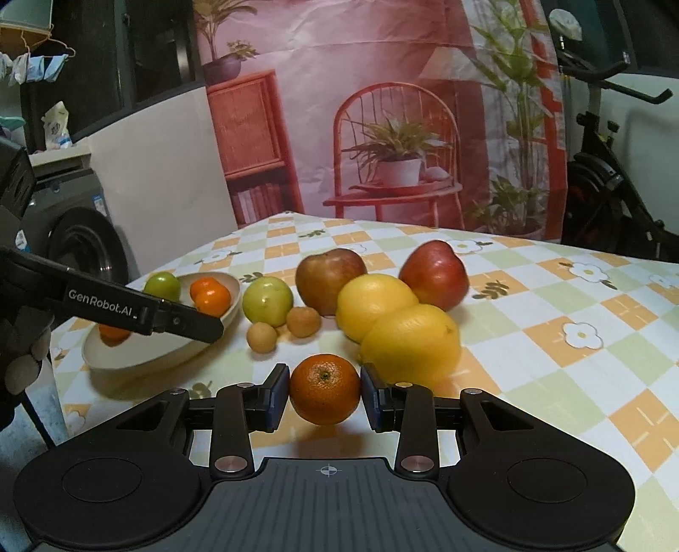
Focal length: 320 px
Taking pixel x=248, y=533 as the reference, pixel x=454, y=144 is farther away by 33 in.
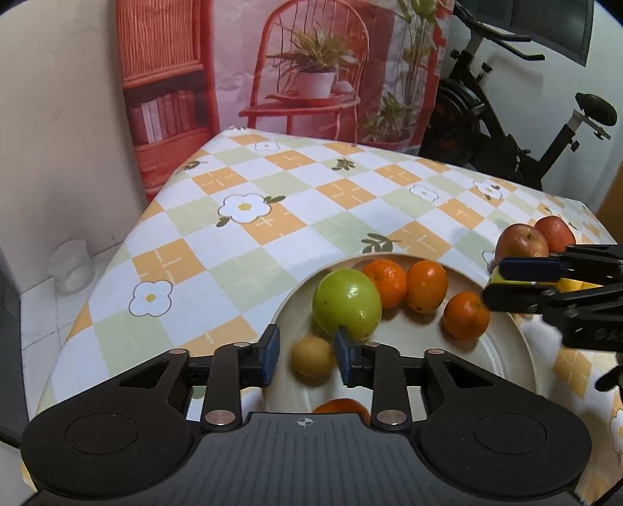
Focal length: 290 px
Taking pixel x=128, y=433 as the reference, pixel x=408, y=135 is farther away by 44 in.
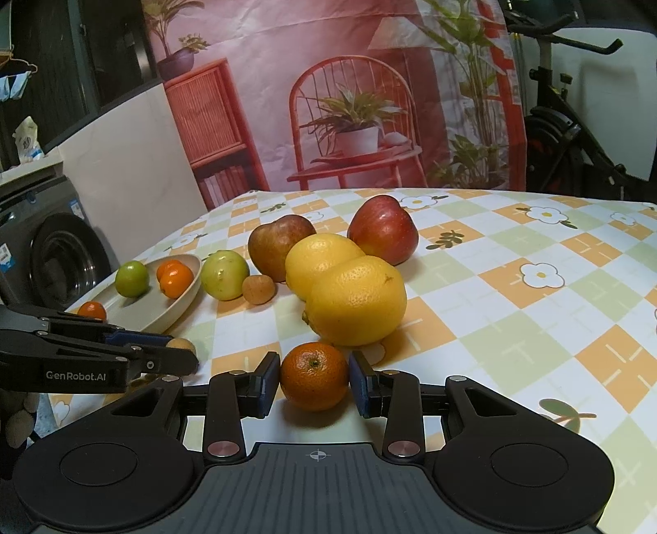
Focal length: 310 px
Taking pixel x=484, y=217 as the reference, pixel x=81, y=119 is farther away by 26 in.
